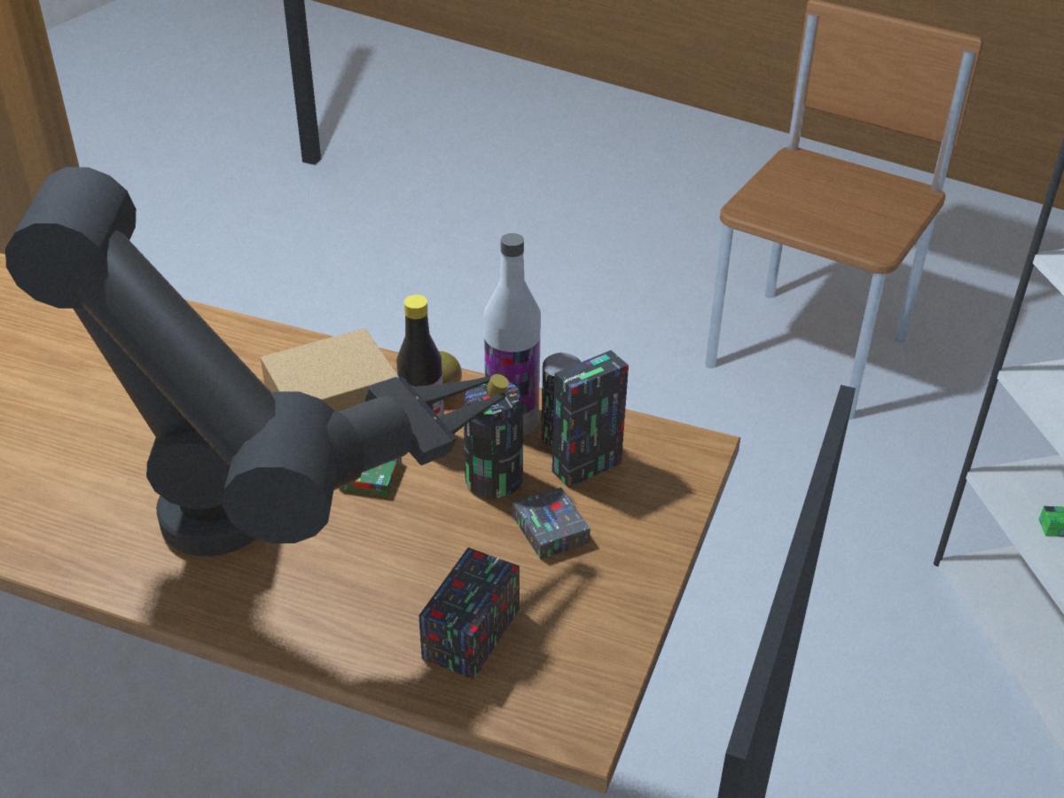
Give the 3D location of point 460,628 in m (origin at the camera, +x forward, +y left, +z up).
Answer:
(1.408, 0.079, -0.255)

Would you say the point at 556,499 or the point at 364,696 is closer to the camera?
the point at 364,696

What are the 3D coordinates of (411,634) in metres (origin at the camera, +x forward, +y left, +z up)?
(1.500, 0.142, -0.278)

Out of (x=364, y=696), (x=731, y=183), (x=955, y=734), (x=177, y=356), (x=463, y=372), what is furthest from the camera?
(x=731, y=183)

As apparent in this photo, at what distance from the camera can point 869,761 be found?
93.82 inches

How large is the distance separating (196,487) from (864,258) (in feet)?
5.992

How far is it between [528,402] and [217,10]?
388.3 centimetres

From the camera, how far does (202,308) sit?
6.585 ft

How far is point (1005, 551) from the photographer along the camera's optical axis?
2.783 m

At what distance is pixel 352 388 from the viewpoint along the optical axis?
1.726 m

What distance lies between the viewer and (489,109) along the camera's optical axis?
174.34 inches

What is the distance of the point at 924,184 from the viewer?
3136 mm

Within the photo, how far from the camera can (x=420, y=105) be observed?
175.16 inches

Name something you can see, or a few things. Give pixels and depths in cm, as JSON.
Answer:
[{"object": "cylinder", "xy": [496, 385], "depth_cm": 149.4}]

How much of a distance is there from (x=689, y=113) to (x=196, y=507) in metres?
3.232

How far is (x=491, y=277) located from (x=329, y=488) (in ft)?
7.853

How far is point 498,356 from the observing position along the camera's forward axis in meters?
1.690
